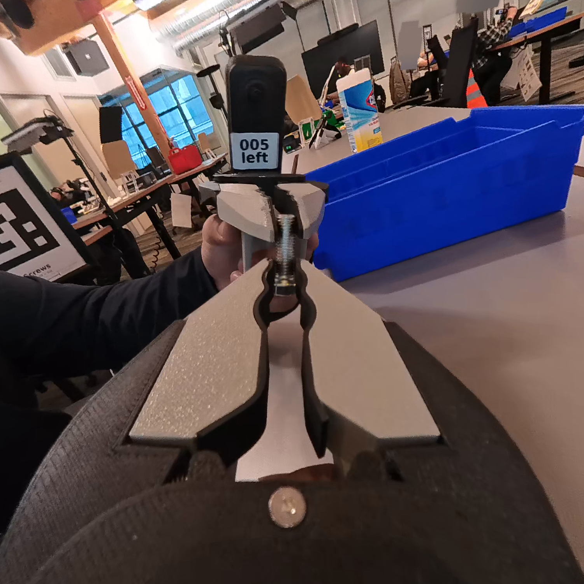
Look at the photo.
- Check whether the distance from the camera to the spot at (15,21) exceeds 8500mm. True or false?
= false
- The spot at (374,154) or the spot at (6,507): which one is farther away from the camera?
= spot at (374,154)
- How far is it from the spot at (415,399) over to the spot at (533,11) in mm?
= 5081
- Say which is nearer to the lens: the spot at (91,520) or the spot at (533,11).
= spot at (91,520)
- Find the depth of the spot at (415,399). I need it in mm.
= 73
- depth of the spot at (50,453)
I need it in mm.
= 60
